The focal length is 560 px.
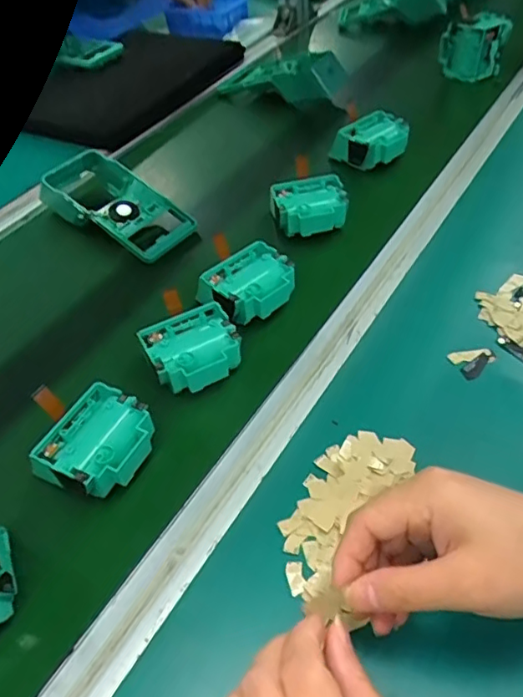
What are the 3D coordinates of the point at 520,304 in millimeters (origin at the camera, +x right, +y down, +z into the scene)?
(232, -39, 500)

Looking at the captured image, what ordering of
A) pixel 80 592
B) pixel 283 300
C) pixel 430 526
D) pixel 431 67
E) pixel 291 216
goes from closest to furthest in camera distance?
pixel 430 526
pixel 80 592
pixel 283 300
pixel 291 216
pixel 431 67

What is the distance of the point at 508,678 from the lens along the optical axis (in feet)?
1.041

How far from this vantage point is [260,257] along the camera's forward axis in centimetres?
51.9

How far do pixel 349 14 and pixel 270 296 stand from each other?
0.718m

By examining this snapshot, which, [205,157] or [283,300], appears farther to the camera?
[205,157]

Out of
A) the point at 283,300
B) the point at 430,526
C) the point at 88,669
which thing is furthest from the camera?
the point at 283,300

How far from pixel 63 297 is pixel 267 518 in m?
0.525

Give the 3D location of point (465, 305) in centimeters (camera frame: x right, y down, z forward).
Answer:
(18.5, -3.9, 50.5)

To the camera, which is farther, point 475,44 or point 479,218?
point 475,44

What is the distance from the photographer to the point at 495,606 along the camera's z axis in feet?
0.853

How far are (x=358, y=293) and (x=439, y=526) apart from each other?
28.7cm

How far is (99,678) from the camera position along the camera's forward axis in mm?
323

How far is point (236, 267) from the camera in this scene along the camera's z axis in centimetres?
51.8

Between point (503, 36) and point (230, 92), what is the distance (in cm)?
37.4

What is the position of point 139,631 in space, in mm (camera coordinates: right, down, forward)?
(-74, 172, 339)

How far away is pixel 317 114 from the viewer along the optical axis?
2.547 feet

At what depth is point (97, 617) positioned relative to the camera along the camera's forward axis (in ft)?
1.152

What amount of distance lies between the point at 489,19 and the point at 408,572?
2.438 ft

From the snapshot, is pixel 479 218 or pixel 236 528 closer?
pixel 236 528

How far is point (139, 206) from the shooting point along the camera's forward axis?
638 millimetres

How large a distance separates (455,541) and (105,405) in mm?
262

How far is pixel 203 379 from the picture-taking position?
0.444 meters
